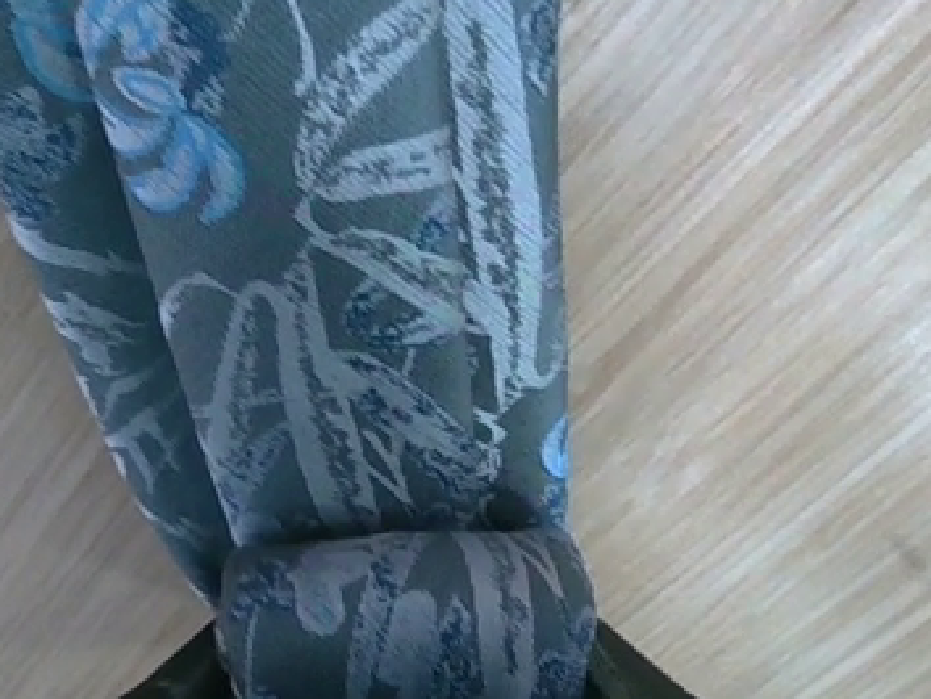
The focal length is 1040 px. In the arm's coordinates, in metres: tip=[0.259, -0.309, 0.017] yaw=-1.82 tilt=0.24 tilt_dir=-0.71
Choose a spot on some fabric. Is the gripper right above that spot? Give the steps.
Fabric: pixel (248, 64)
Going straight down, the gripper lands at: (408, 585)
Offset right in the picture ≈ -0.015 m
Offset up in the picture ≈ 0.080 m
Picture right, in the arm's axes = (cos(yaw), sin(yaw)) = (cos(-1.82), sin(-1.82)) = (-0.247, -0.969)
Picture up, in the arm's axes = (-sin(yaw), cos(yaw)) = (0.969, -0.247)
Move = offset right × picture right + offset up × picture up = -0.015 × (-0.247, -0.969) + 0.080 × (0.969, -0.247) = (0.081, -0.005) m
Target = tip + move = (0.259, -0.309) + (0.081, -0.005) = (0.340, -0.314) m
Length of the move = √(0.081² + (-0.005)²) = 0.081 m
Lined up (within 0.02 m)? 0.081 ≥ 0.02, so no
